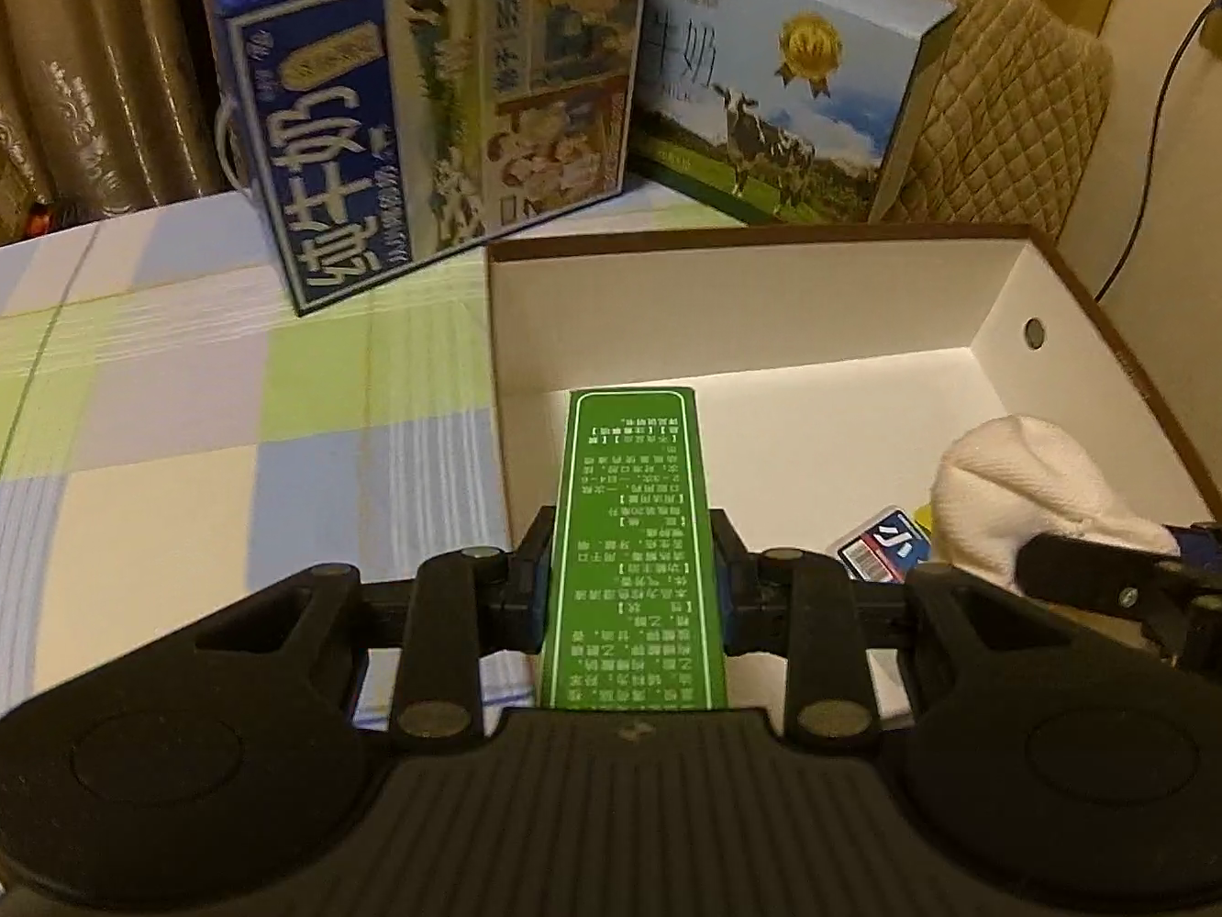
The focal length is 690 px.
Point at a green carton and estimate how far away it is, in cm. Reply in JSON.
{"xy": [635, 536], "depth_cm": 11.8}
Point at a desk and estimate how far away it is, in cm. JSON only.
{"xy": [148, 417], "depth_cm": 36.1}
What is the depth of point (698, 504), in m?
0.12
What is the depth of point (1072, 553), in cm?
14.6
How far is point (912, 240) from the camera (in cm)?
37.1
